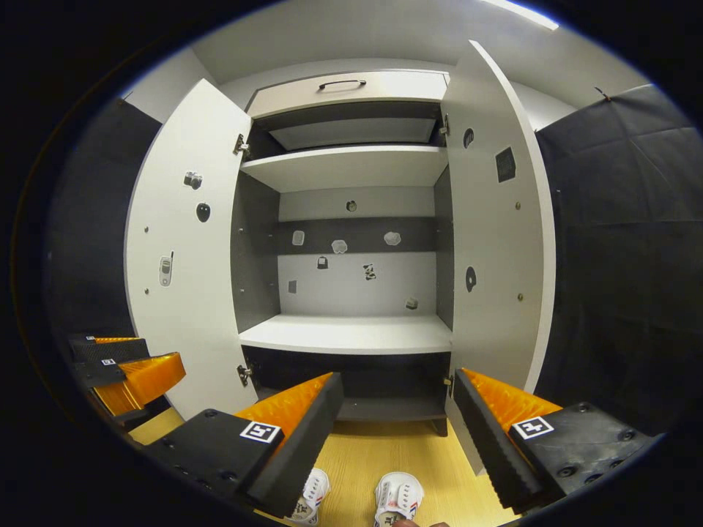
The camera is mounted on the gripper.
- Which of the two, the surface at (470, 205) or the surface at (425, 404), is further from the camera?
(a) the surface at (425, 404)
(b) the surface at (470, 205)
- a
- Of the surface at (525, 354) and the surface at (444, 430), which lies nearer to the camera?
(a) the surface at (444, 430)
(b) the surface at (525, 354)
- b
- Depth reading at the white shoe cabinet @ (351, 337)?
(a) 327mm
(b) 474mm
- b
